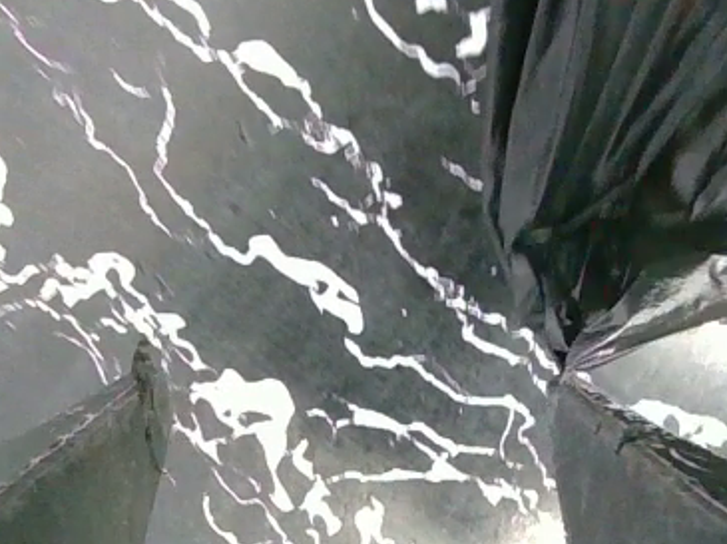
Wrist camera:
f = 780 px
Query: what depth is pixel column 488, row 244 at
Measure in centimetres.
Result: 28.4 centimetres.
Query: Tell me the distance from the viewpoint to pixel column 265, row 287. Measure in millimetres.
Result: 296 millimetres.
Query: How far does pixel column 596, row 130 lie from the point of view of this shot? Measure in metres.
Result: 0.263 metres.
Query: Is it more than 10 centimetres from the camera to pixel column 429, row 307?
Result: Yes.
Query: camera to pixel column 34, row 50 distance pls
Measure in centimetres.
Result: 31.1 centimetres.
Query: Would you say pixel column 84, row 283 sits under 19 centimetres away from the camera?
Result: No.
